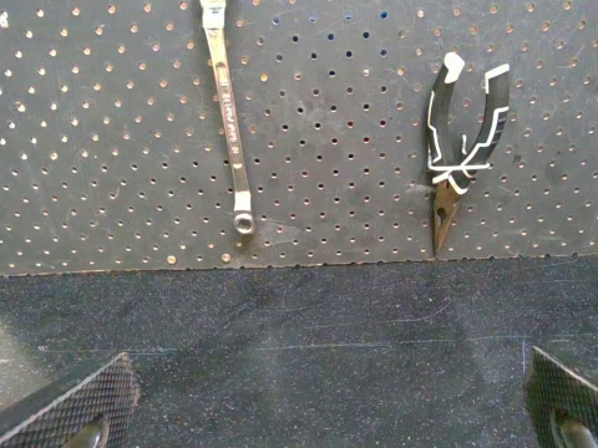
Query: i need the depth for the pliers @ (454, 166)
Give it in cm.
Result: 30.8
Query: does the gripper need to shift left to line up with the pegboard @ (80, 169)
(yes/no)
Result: Yes
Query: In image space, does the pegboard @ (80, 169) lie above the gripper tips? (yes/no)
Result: Yes
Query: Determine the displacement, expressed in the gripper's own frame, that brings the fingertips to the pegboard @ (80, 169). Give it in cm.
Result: left: 21.8 / down: 3.5 / forward: 24.0
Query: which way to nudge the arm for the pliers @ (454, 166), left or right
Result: right
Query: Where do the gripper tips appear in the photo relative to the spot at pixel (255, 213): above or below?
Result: Below
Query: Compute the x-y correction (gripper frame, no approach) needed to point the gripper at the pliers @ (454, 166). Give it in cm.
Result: right: 8.8 / down: 2.3
